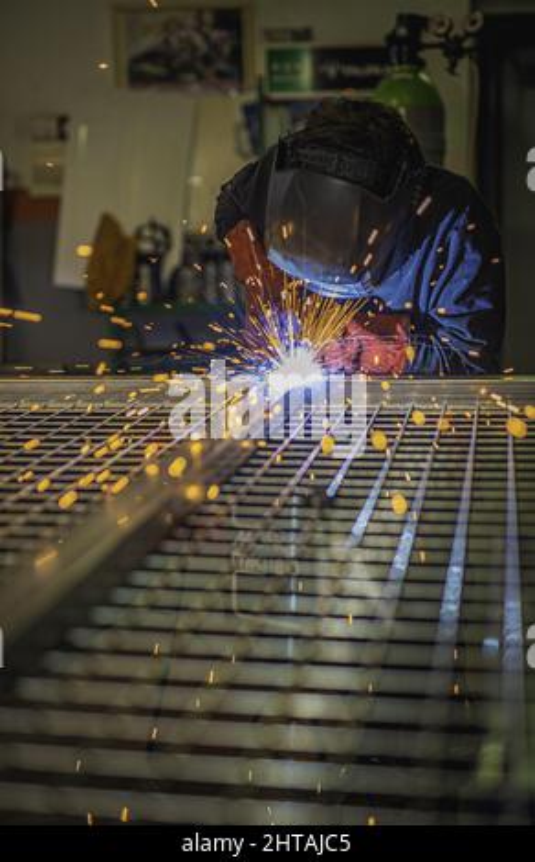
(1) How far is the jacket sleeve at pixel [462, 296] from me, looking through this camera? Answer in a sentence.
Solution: The range from the camera to the jacket sleeve at pixel [462, 296] is 3.50 meters.
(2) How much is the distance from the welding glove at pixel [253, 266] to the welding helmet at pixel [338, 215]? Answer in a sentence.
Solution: The Euclidean distance from the welding glove at pixel [253, 266] to the welding helmet at pixel [338, 215] measures 0.24 meters.
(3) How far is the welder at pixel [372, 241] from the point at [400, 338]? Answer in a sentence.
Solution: A straight line from the welder at pixel [372, 241] to the point at [400, 338] would be 0.20 meters long.
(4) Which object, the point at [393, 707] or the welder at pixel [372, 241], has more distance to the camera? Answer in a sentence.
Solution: In this photo, of the point at [393, 707] and the welder at pixel [372, 241], the more distant one is the welder at pixel [372, 241].
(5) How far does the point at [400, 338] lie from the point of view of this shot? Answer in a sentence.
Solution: The range from the camera to the point at [400, 338] is 3.51 meters.
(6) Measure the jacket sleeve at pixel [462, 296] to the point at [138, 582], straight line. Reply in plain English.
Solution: Straight-line distance, the jacket sleeve at pixel [462, 296] to the point at [138, 582]: 1.32 meters.
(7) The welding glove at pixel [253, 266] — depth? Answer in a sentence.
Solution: The distance between the lens and the welding glove at pixel [253, 266] is 3.56 meters.
